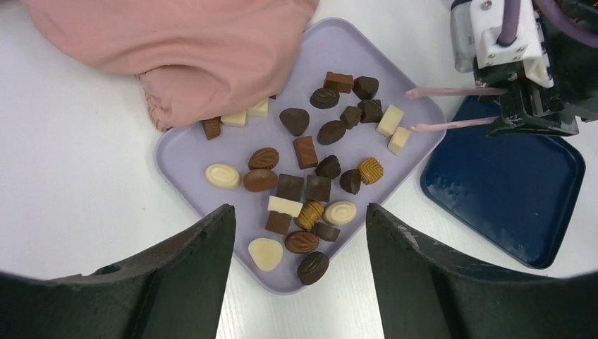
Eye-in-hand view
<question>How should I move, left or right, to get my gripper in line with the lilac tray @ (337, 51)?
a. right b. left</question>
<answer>a</answer>
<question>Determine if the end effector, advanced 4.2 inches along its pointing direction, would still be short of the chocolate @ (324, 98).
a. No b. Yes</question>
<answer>b</answer>
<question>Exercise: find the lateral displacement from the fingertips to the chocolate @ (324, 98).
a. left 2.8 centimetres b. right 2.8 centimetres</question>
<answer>b</answer>
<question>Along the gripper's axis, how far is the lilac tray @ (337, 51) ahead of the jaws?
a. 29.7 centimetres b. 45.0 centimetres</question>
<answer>a</answer>
